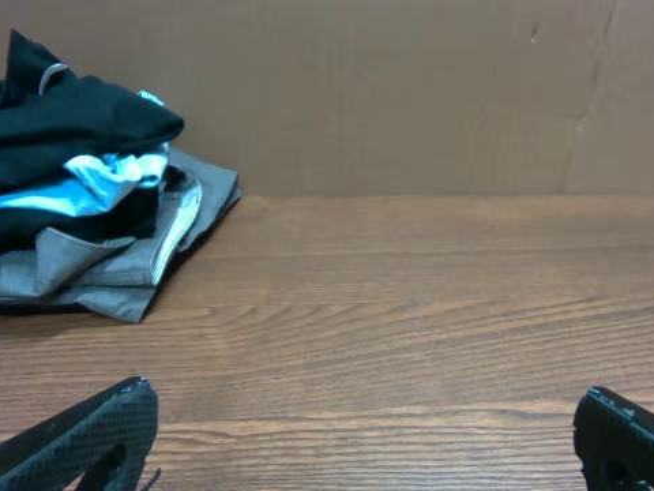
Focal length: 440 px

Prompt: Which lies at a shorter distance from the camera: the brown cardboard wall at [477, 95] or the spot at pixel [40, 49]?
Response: spot at pixel [40, 49]

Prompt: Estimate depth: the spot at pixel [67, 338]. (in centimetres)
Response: 37

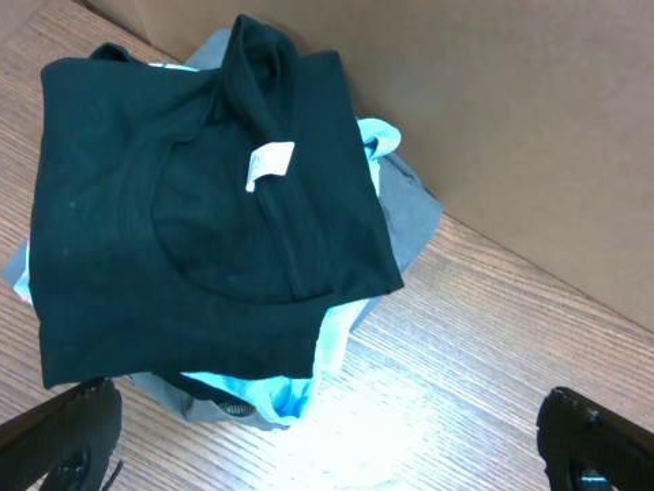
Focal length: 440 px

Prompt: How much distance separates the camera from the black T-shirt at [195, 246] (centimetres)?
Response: 27

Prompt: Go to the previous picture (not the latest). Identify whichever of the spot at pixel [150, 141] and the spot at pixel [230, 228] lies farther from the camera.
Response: spot at pixel [230, 228]

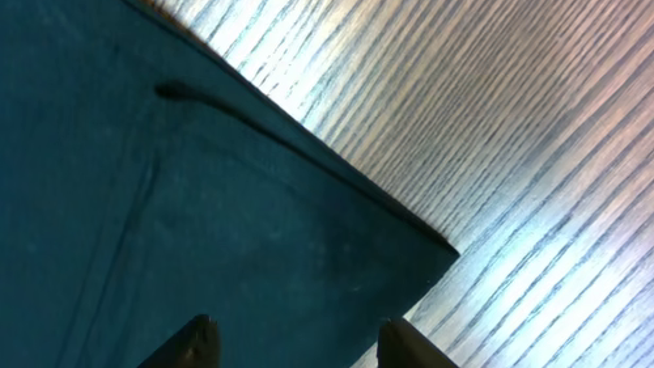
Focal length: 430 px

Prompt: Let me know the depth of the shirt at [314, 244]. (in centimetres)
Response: 20

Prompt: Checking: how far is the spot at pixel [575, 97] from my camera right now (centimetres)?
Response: 18

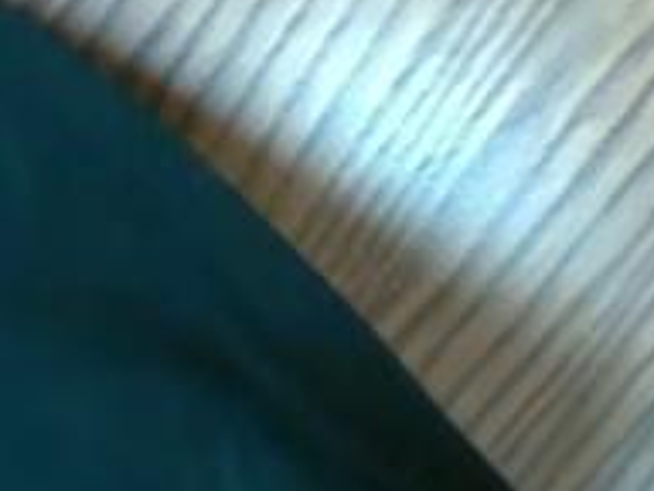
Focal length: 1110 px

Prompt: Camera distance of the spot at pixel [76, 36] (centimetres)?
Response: 31

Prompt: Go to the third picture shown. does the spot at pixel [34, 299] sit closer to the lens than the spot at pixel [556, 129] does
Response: No

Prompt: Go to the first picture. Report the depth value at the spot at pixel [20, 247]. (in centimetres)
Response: 36

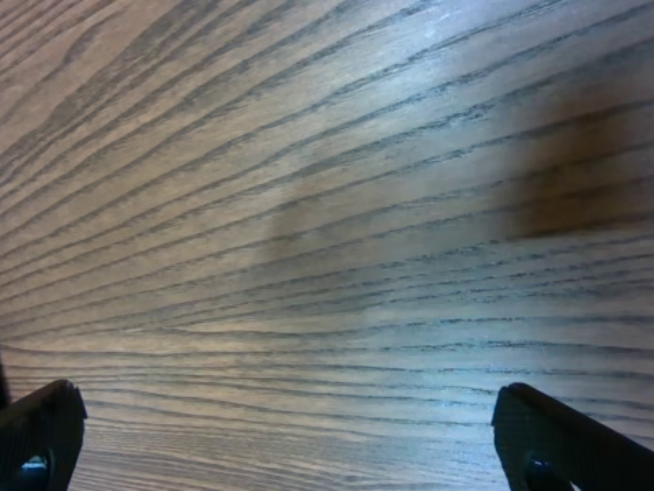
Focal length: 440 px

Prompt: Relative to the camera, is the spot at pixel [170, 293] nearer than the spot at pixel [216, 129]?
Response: No

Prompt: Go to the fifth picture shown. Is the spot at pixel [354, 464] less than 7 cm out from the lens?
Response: No

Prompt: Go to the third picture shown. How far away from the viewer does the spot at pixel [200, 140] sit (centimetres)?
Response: 20

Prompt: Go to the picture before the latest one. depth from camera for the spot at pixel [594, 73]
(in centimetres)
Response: 27

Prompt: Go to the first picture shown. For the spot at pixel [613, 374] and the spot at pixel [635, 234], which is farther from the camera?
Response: spot at pixel [635, 234]

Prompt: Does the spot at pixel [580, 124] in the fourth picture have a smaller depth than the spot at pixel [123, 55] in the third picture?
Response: No

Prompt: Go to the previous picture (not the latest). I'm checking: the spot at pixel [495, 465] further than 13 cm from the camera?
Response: Yes

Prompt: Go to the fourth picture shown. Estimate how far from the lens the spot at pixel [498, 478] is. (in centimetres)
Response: 28

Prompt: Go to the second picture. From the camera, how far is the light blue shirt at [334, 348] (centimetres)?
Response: 30

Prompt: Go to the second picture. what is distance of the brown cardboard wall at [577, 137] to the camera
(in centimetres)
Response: 29

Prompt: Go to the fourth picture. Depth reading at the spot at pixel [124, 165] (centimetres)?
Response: 29

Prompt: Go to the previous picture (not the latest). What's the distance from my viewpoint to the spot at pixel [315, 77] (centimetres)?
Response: 29

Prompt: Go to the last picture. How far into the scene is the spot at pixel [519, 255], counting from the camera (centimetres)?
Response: 13

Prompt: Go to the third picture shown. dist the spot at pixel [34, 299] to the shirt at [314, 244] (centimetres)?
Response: 16

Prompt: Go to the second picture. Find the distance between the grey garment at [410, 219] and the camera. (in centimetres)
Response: 41

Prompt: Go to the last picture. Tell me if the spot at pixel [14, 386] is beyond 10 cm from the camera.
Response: Yes

